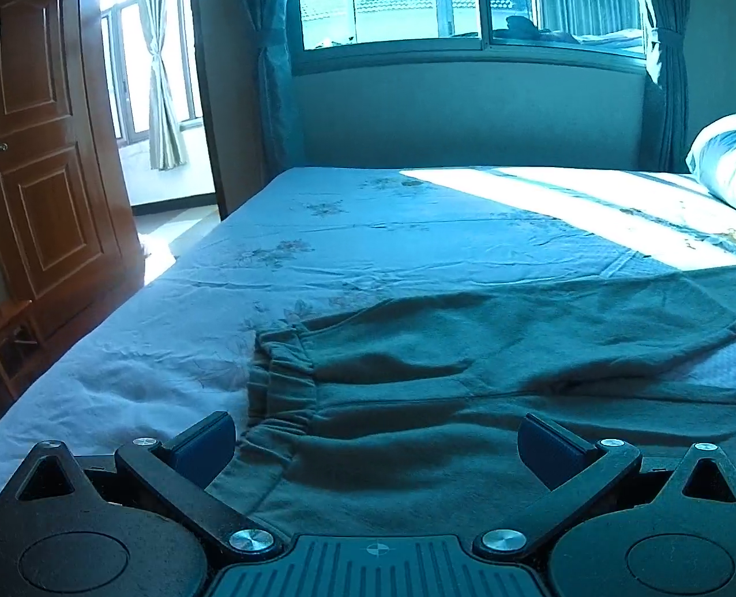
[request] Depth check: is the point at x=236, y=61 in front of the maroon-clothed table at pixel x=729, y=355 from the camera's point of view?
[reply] The camera can't see the maroon-clothed table from here.
[request] If I'm looking through this camera, how far away is the point at x=593, y=144? A rough figure will do. Answer in a sentence.
[reply] The point at x=593, y=144 sits about 1.6 meters away.
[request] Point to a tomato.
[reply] The camera can't see the tomato from here.
[request] Check whether the camera can see a bed.
[reply] yes
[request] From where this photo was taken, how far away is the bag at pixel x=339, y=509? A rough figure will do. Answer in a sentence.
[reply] I can't find the bag in this picture.
[request] Give a pixel on the open door, and its distance along the optical axis in m.
[reply] x=33, y=145, 1.5 meters
